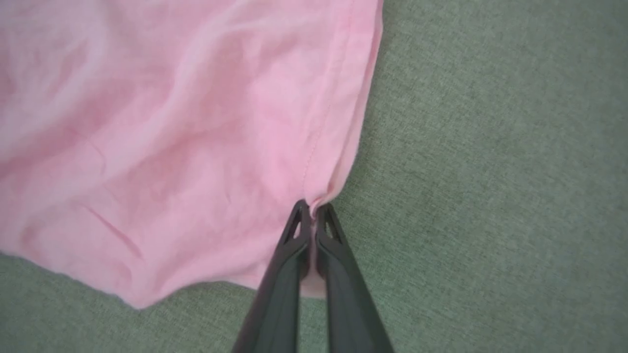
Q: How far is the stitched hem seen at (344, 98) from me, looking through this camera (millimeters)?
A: The stitched hem seen at (344, 98) sits about 112 mm away.
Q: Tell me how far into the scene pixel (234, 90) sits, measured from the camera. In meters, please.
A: About 0.118 m.
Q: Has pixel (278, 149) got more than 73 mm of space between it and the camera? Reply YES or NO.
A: YES
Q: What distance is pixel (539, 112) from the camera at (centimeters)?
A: Somewhere near 13.8 cm.
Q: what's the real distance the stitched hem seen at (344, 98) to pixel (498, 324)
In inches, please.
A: About 5.8 in.
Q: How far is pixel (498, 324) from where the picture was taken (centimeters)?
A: Approximately 12.7 cm.
